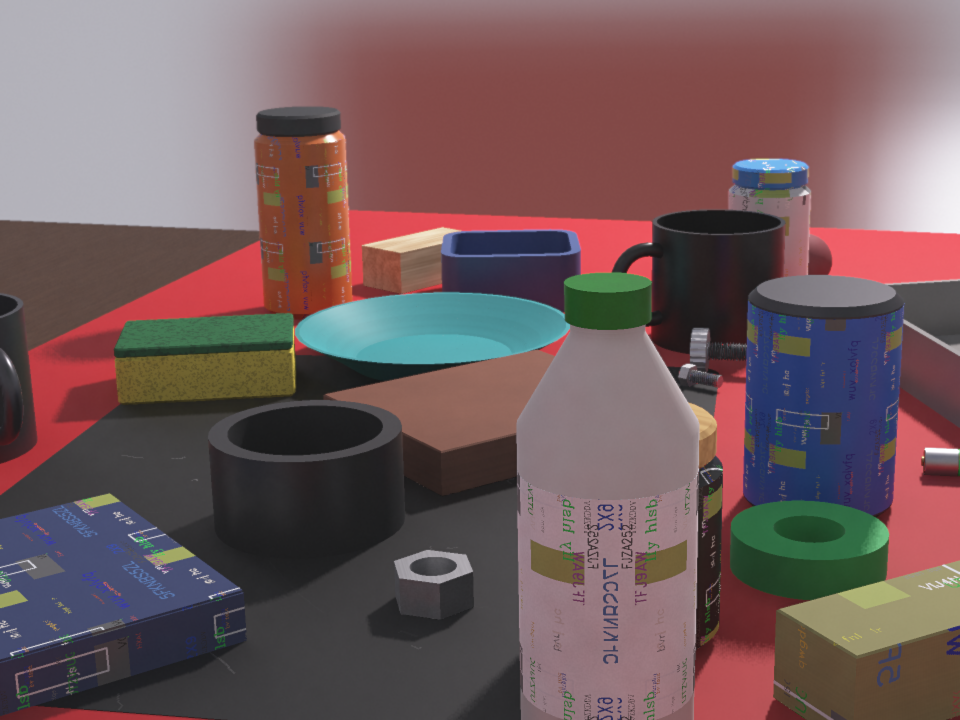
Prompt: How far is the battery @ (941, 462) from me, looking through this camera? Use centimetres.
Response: 81.2 cm.

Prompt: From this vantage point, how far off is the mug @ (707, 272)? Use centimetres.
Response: 102.9 cm.

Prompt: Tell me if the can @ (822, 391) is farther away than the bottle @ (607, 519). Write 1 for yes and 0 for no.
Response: 1

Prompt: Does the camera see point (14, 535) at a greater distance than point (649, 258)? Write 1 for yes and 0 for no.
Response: 0

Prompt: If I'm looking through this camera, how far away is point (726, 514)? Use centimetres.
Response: 77.4 cm.

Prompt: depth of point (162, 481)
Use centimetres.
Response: 83.4 cm.

